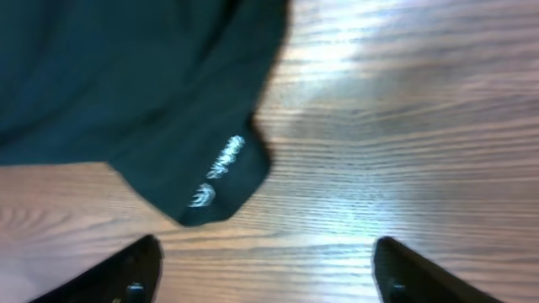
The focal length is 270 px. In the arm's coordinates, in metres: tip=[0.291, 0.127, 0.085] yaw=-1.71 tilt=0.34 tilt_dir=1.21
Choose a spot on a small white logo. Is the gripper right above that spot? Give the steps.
Small white logo: pixel (205, 194)
Where the gripper would land: (316, 154)
Gap right in the picture ≈ -0.086 m
Gap up in the picture ≈ -0.044 m
Picture right, in the arm's axes = (cos(yaw), sin(yaw)) = (cos(-1.71), sin(-1.71)) = (-0.139, -0.990)
Picture up, in the arm's axes = (-sin(yaw), cos(yaw)) = (0.990, -0.139)
Move = gap right * picture right + gap up * picture up = -0.086 * (-0.139, -0.990) + (-0.044) * (0.990, -0.139) = (-0.032, 0.091) m
Target = tip + move = (0.291, 0.127) + (-0.032, 0.091) = (0.259, 0.218) m
Length of the move = sqrt((-0.032)^2 + 0.091^2) = 0.096 m
Lined up (within 0.02 m)? 0.096 >= 0.02, so no
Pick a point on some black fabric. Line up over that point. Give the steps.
Black fabric: pixel (133, 74)
Where the gripper would land: (316, 154)
Gap right in the picture ≈ -0.142 m
Gap up in the picture ≈ 0.048 m
Picture right, in the arm's axes = (cos(yaw), sin(yaw)) = (cos(-1.71), sin(-1.71)) = (-0.139, -0.990)
Picture up, in the arm's axes = (-sin(yaw), cos(yaw)) = (0.990, -0.139)
Move = gap right * picture right + gap up * picture up = -0.142 * (-0.139, -0.990) + 0.048 * (0.990, -0.139) = (0.067, 0.134) m
Target = tip + move = (0.291, 0.127) + (0.067, 0.134) = (0.358, 0.261) m
Length of the move = sqrt(0.067^2 + 0.134^2) = 0.150 m
Lined up before moving (within 0.02 m)? 0.150 >= 0.02, so no
